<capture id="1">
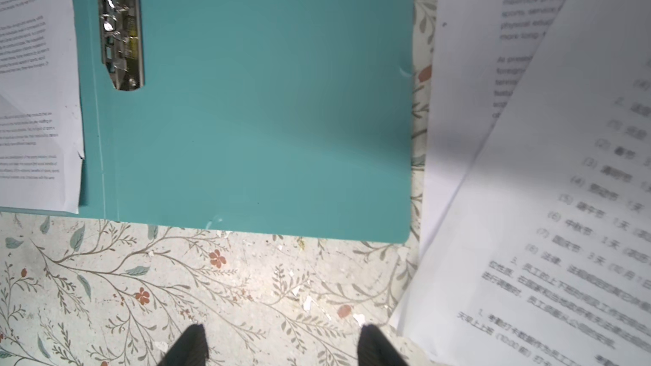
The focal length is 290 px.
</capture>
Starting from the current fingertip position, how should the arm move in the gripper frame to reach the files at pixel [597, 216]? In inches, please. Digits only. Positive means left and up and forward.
-6.4, 0.2, 2.4
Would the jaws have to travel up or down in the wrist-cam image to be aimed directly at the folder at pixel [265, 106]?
up
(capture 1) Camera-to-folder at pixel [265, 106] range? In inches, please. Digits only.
7.8
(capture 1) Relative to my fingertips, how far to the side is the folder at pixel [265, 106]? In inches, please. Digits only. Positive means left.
0.4
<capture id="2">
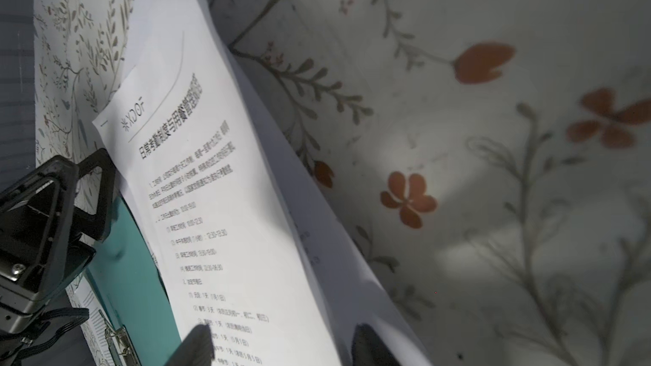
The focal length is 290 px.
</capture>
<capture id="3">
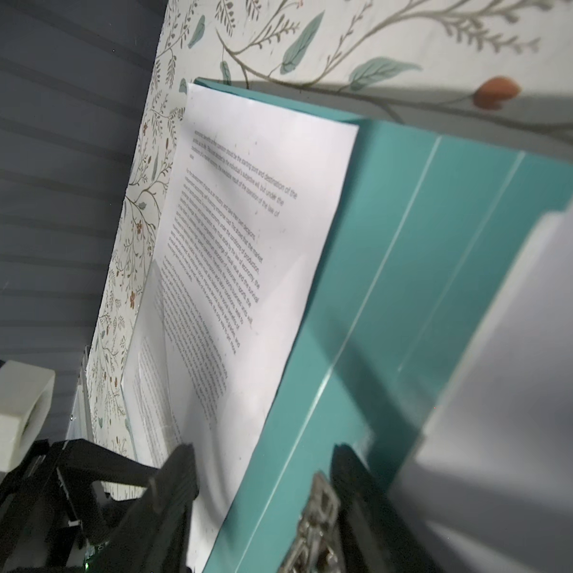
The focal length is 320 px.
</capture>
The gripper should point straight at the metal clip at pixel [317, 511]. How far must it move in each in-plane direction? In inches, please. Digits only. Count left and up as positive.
-0.6, -0.4
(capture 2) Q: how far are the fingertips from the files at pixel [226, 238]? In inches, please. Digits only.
2.4
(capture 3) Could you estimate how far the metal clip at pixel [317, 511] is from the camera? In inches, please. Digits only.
3.6
